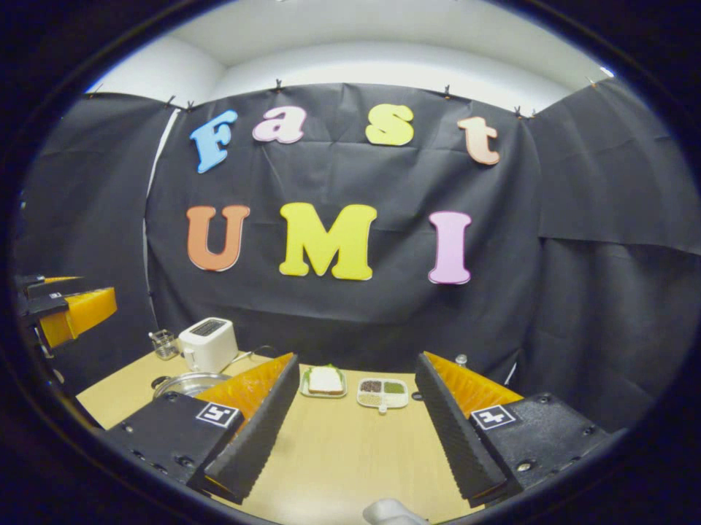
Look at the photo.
how far away is pixel <387, 205> from the camera in this shot
(Unit: cm) Leave out the unit. 86.5
Need depth of pixel <485, 221> from the camera. (Unit: cm) Leave out the unit. 81.8
Pixel <475, 293> and pixel <378, 399>: which one is nearer to the camera? pixel <378, 399>
Can you tell if pixel <539, 254> is more than 40 cm away from the camera? Reply YES or NO. YES
From the viewpoint of this shot, is pixel <333, 339> under 200 cm away? Reply YES or NO. YES
how far apart pixel <485, 221> and pixel <347, 193>
(Unit: cm) Leave out the unit. 56.3
Where along the depth axis is pixel <347, 193>, counting from the camera? (Unit: cm) Leave out the unit. 87.0
